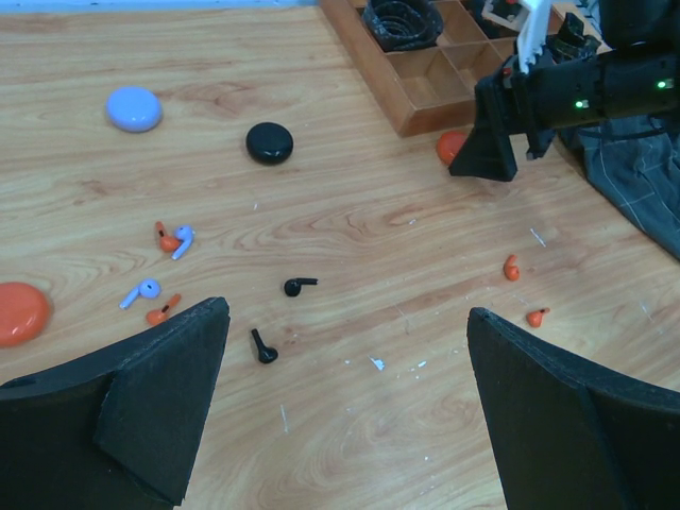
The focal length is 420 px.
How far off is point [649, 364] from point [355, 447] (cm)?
~33.8 cm.
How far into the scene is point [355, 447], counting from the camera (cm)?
~33.6 cm.
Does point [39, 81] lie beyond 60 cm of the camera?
No.
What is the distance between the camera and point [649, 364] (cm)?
~44.1 cm.
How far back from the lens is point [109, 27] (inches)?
~18.4 in.
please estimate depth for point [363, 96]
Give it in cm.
~51.5 cm.
